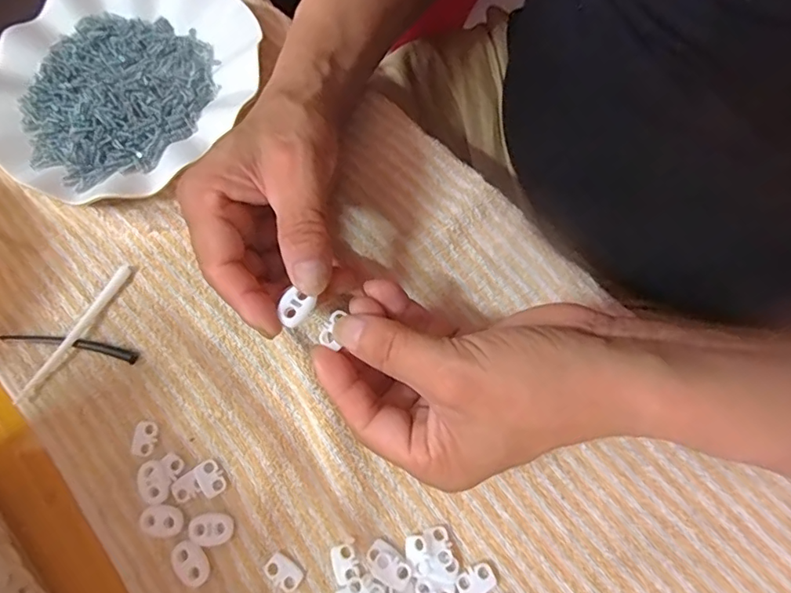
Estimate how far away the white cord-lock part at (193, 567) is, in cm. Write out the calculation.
Opposite edges: (190, 540), (190, 588)
True size: about 2.4 cm
Size in pixels = 588 - 540 = 48 px
Focal length: about 530 px
Distance = focal length * true size / size in pixels = 530 * 2.4 / 48 = 26.5 cm
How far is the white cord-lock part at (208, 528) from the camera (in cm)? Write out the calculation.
Opposite edges: (187, 530), (234, 530)
True size: about 2.3 cm
Size in pixels = 234 - 187 = 47 px
Distance = focal length * true size / size in pixels = 530 * 2.3 / 47 = 25.9 cm
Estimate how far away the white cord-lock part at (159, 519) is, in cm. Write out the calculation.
Opposite edges: (139, 520), (184, 520)
True size: about 2.3 cm
Size in pixels = 184 - 139 = 45 px
Distance = focal length * true size / size in pixels = 530 * 2.3 / 45 = 27.1 cm
